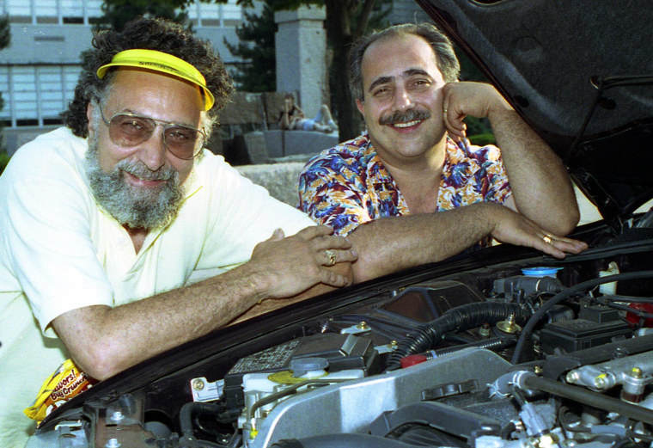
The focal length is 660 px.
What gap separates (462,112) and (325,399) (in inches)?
70.6

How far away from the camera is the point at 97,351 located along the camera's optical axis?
5.52ft

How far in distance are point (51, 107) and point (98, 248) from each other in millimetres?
22435

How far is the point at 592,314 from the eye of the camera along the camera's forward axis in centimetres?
158

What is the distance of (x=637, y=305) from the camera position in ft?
5.93

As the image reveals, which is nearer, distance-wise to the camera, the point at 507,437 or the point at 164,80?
the point at 507,437

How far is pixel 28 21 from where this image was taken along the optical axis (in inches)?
909

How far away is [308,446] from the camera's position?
3.51 feet

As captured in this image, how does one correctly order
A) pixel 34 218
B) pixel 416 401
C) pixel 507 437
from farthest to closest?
pixel 34 218
pixel 416 401
pixel 507 437

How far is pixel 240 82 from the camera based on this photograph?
68.2 ft

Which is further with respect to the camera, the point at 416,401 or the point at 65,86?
the point at 65,86

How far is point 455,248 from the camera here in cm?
239

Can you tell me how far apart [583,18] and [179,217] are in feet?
4.72

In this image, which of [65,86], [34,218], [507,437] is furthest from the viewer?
[65,86]

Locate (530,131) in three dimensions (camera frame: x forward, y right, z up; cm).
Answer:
(265, 82, 37)

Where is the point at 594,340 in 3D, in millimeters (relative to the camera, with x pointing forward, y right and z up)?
(1457, 591, -258)

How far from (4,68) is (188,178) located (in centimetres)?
2309

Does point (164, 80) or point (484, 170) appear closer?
point (164, 80)

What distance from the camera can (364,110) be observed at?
2.91 meters

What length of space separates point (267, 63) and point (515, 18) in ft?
64.3

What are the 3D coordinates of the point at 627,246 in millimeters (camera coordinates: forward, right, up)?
(2068, 944, -70)

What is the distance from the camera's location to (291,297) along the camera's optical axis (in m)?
2.10

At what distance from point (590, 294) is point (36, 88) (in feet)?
75.9
